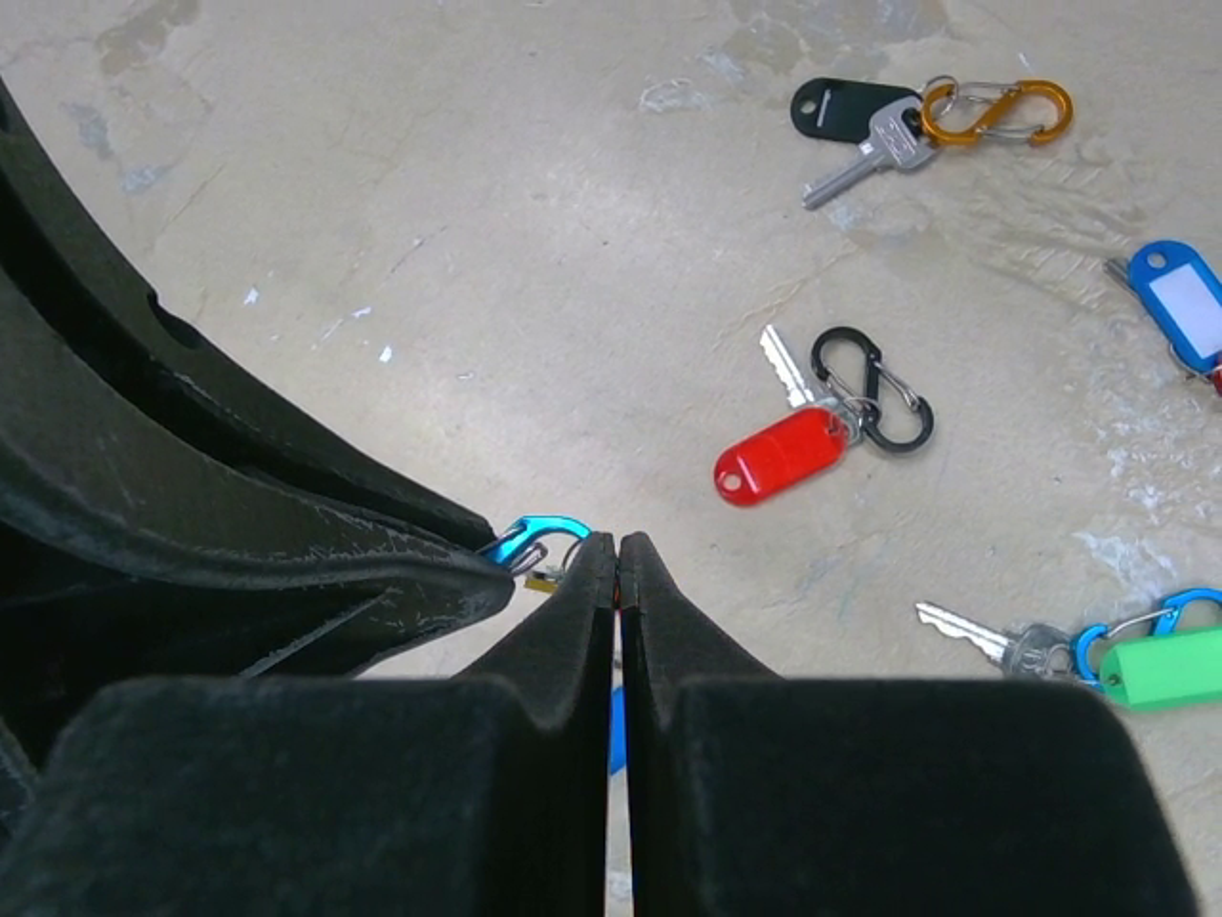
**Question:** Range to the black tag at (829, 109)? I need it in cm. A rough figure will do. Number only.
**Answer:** 27

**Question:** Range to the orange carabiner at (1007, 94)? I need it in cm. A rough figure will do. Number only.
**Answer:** 26

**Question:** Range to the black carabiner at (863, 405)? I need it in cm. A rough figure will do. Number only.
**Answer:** 26

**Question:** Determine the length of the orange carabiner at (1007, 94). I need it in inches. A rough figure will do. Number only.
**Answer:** 2

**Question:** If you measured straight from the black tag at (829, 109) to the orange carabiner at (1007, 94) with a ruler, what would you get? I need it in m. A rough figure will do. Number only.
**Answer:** 0.06

